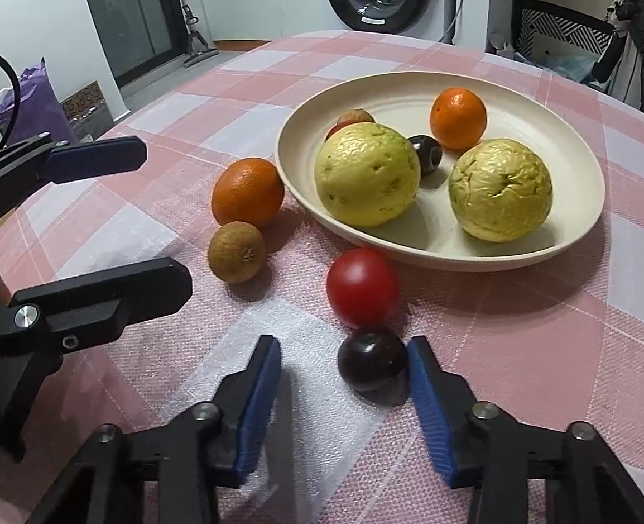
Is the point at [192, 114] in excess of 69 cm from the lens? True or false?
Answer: False
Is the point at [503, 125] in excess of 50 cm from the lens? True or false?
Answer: False
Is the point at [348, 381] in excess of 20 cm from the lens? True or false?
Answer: False
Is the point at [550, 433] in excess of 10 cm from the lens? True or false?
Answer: False
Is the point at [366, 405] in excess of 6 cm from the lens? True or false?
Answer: True
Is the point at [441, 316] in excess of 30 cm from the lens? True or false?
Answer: False
